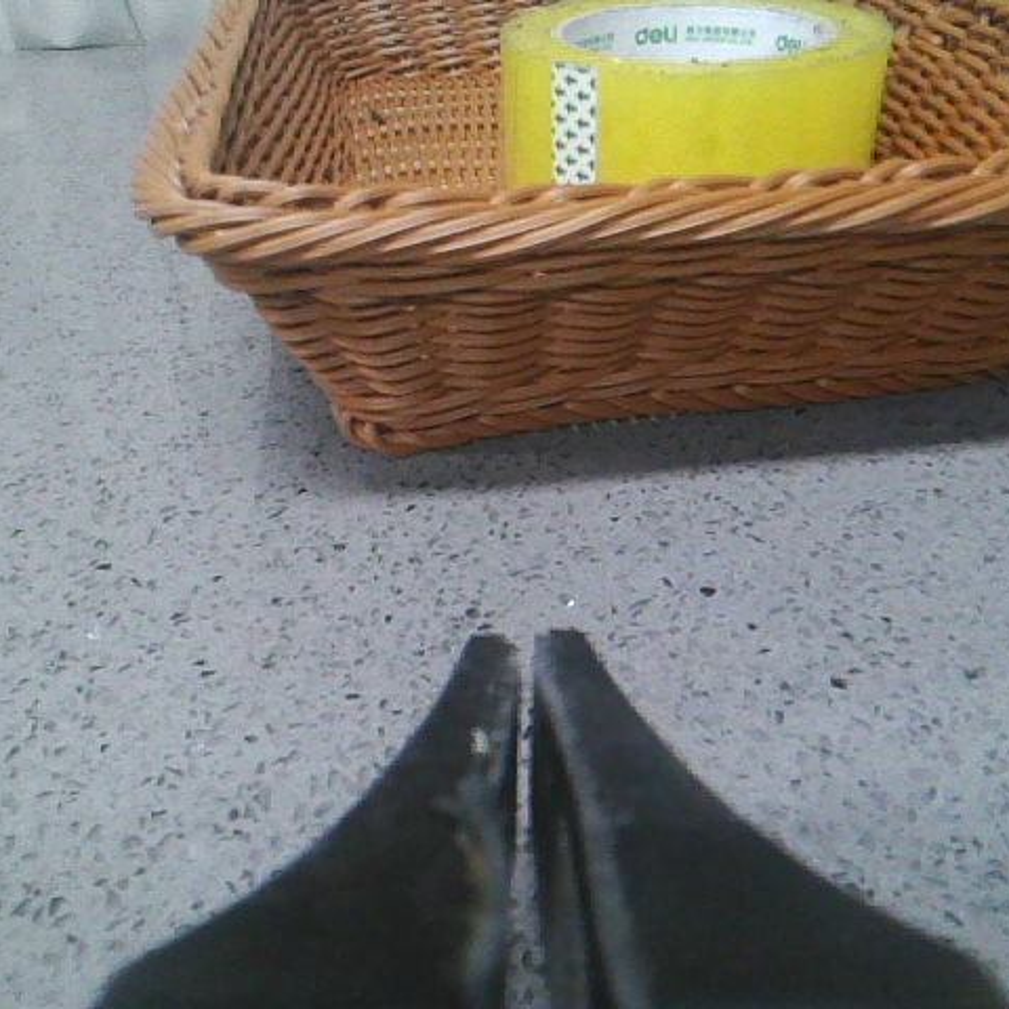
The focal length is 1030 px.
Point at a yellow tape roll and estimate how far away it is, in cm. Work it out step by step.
Pixel: (640, 89)
Opposite edges: (504, 93), (882, 85)
Size in the image = sqrt((882 - 504)^2 + (93 - 85)^2) = 378 px
True size ≈ 10.2 cm
Distance from the camera = focal length * true size / size in the image = 1030 * 10.2 / 378 = 27.8 cm
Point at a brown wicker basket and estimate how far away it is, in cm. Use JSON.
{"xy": [318, 158], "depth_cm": 33.3}
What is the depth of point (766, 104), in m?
0.261
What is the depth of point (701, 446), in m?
0.240
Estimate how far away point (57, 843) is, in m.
0.156
